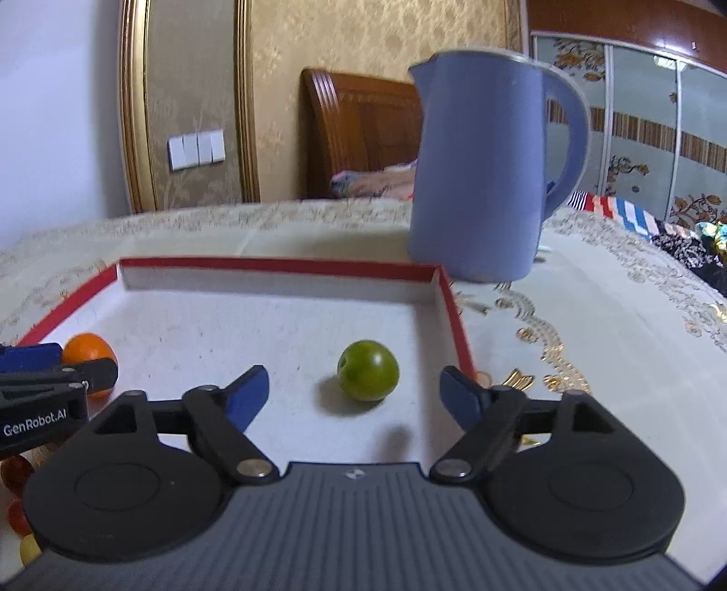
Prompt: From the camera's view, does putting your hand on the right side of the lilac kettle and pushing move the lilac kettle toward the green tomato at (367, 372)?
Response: yes

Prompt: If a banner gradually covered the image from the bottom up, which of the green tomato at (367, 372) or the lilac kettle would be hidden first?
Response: the green tomato

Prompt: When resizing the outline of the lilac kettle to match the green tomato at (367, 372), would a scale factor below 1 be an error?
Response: no

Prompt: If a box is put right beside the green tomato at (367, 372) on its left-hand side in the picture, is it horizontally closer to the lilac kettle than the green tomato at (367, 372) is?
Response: no

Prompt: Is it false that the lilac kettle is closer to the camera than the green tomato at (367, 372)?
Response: yes

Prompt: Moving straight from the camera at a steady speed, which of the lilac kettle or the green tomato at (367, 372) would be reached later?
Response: the lilac kettle

